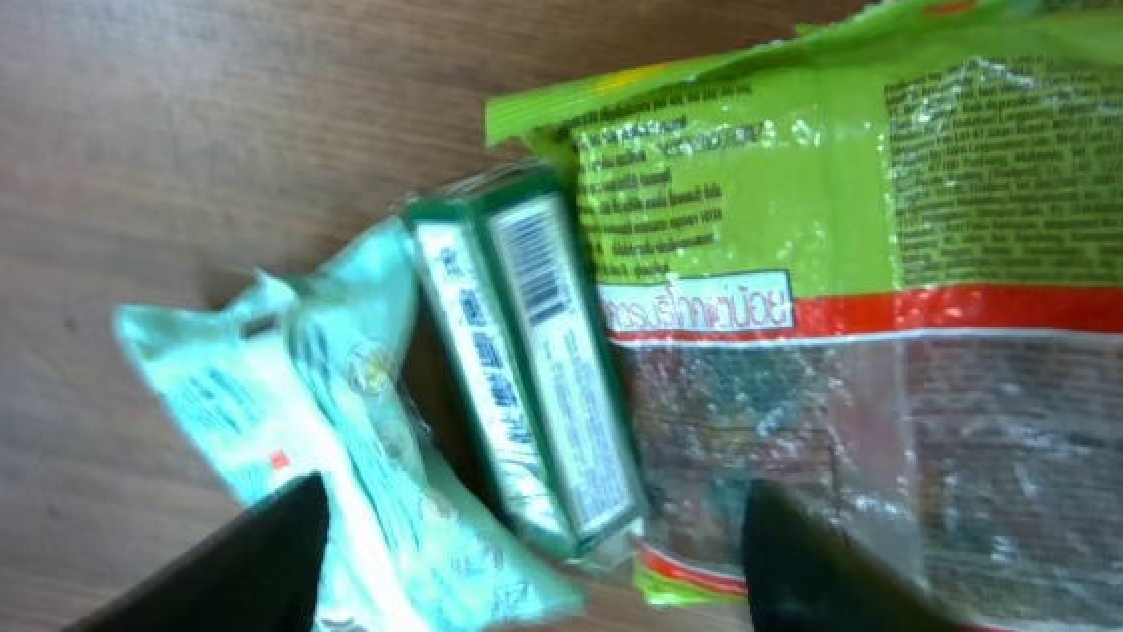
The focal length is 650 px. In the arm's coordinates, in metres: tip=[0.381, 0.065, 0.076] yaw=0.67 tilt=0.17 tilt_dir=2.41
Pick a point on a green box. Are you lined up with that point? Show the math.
Green box: at (506, 279)
Spot straight below the gripper: (541, 362)
Offset right in the image ≈ -0.008 m
Offset up in the image ≈ 0.019 m
Image right, in the arm's axes = (cos(yaw), sin(yaw)) = (cos(0.67), sin(0.67)) = (0.784, 0.621)
Image up, in the arm's axes = (-sin(yaw), cos(yaw)) = (-0.621, 0.784)
Move = offset right × image right + offset up × image up = -0.008 × (0.784, 0.621) + 0.019 × (-0.621, 0.784) = (-0.018, 0.010) m
Goal = tip + move = (0.381, 0.065) + (-0.018, 0.010) = (0.363, 0.075) m
Distance to move = √((-0.018)² + 0.010²) = 0.021 m
Lined up (within 0.02 m)? 0.021 ≥ 0.02, so no
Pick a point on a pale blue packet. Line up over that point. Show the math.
Pale blue packet: at (269, 372)
Spot straight below the gripper: (541, 362)
Offset right in the image ≈ -0.062 m
Offset up in the image ≈ -0.004 m
Image right, in the arm's axes = (cos(yaw), sin(yaw)) = (cos(0.67), sin(0.67)) = (0.784, 0.621)
Image up, in the arm's axes = (-sin(yaw), cos(yaw)) = (-0.621, 0.784)
Move = offset right × image right + offset up × image up = -0.062 × (0.784, 0.621) + (-0.004) × (-0.621, 0.784) = (-0.046, -0.042) m
Goal = tip + move = (0.381, 0.065) + (-0.046, -0.042) = (0.335, 0.023) m
Distance to move = √((-0.046)² + (-0.042)²) = 0.062 m
Lined up already (within 0.02 m)? 0.062 ≥ 0.02, so no
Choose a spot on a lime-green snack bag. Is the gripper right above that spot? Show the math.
Lime-green snack bag: at (875, 191)
Spot straight below the gripper: (541, 362)
Offset right in the image ≈ 0.061 m
Offset up in the image ≈ 0.041 m
Image right, in the arm's axes = (cos(yaw), sin(yaw)) = (cos(0.67), sin(0.67)) = (0.784, 0.621)
Image up, in the arm's axes = (-sin(yaw), cos(yaw)) = (-0.621, 0.784)
Move = offset right × image right + offset up × image up = 0.061 × (0.784, 0.621) + 0.041 × (-0.621, 0.784) = (0.022, 0.070) m
Goal = tip + move = (0.381, 0.065) + (0.022, 0.070) = (0.403, 0.135) m
Distance to move = √(0.022² + 0.070²) = 0.073 m
Lined up (within 0.02 m)? 0.073 ≥ 0.02, so no
